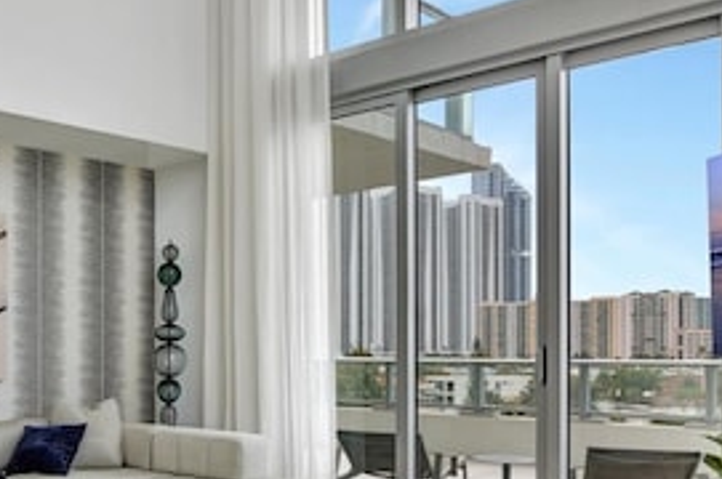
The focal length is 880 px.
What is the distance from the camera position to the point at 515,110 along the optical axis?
206 inches

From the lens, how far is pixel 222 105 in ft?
19.8

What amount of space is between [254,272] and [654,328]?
95.1 inches

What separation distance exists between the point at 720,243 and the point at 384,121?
2.39 metres

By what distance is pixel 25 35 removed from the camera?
496 cm

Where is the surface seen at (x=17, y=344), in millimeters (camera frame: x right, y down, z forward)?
(-2211, 669, 5412)

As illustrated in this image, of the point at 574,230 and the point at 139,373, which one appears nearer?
the point at 574,230

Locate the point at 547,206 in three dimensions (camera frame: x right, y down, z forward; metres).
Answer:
(0.97, -0.16, 4.97)

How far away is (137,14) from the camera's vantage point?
18.5 ft

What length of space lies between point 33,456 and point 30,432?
0.16 m

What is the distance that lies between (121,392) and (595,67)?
11.9 feet

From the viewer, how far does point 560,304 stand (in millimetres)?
4847

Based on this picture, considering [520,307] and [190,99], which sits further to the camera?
[190,99]

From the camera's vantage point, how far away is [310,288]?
5.59 meters

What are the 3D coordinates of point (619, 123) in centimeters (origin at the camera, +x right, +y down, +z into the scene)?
(129, -57, 489)

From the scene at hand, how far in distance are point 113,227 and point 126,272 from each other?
0.33m

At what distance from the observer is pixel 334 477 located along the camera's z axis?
5.47 m

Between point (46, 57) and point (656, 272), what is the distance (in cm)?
350

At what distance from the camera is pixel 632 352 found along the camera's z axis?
4.67m

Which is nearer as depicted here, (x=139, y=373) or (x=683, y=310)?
(x=683, y=310)

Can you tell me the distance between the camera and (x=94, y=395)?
5859mm
